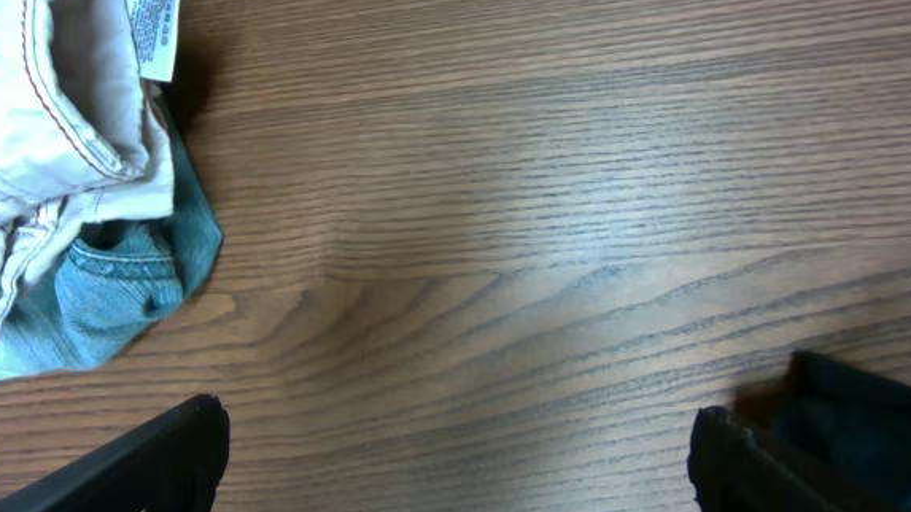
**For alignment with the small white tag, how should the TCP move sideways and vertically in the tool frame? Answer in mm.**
Left: 119 mm, up: 69 mm

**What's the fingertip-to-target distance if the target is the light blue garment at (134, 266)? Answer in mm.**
171 mm

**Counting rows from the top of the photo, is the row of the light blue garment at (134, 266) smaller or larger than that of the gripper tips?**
Smaller

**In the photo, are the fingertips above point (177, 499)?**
Yes

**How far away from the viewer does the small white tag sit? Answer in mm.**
197 mm

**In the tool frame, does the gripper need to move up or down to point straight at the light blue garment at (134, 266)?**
Down

